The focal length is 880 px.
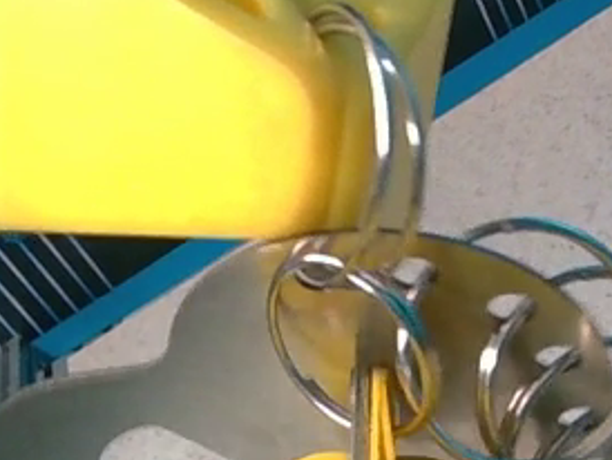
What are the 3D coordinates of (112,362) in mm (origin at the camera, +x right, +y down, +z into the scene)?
(-148, 102, 695)

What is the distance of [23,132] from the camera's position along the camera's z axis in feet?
0.27

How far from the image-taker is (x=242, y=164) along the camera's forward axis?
0.07 m

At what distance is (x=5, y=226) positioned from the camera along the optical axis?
0.281ft

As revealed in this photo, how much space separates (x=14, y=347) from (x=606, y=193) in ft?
1.70

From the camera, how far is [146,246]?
0.80m

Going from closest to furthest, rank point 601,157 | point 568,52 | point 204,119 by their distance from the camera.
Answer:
point 204,119, point 601,157, point 568,52

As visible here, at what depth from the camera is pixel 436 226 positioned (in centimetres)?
62.1

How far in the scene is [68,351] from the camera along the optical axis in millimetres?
761

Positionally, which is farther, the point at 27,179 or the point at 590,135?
the point at 590,135

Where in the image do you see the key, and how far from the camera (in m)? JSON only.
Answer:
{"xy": [369, 445], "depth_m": 0.081}

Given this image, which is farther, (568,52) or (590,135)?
(568,52)

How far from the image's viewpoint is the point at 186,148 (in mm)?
76

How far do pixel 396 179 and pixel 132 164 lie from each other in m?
0.02

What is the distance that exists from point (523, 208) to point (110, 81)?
53.9 centimetres

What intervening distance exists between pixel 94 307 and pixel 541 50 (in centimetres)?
46.1

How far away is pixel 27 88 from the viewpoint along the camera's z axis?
0.262ft

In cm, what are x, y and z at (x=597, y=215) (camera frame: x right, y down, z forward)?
(18.6, -0.9, 54.7)

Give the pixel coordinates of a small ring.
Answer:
(349, 336)

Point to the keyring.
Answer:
[389, 132]
